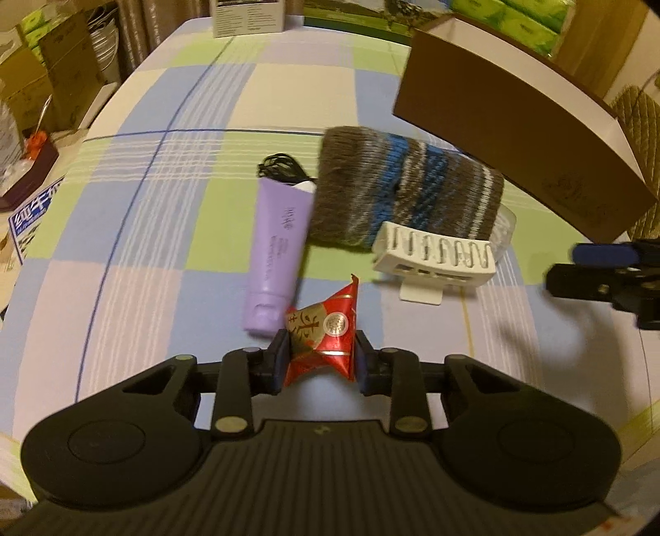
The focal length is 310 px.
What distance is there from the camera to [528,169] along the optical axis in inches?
11.24

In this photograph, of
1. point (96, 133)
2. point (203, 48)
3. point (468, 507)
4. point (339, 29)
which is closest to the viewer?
point (468, 507)

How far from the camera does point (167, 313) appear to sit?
200 mm

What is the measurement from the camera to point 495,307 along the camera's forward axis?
228 millimetres

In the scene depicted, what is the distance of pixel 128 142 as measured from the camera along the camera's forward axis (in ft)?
0.93

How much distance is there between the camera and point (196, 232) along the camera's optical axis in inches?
9.31

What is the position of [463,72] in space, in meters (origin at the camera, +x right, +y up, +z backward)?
(0.146, 0.197, -0.249)

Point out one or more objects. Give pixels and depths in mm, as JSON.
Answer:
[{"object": "purple tube", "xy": [277, 251], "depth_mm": 197}, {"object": "white slotted holder", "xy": [434, 255], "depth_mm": 196}, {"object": "red foil packet", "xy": [321, 336], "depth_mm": 140}]

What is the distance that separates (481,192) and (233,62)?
401 millimetres

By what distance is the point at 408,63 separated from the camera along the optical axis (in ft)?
0.90

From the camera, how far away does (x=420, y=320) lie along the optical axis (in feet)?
0.71

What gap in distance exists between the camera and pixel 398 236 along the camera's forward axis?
19.4 centimetres

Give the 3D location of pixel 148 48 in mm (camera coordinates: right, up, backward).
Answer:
(-870, 1076, -1078)

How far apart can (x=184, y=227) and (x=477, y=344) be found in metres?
0.25

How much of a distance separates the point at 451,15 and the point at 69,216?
582 millimetres

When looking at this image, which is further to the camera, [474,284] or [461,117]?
[461,117]

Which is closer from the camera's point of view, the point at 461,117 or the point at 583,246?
the point at 583,246

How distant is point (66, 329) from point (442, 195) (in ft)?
1.02
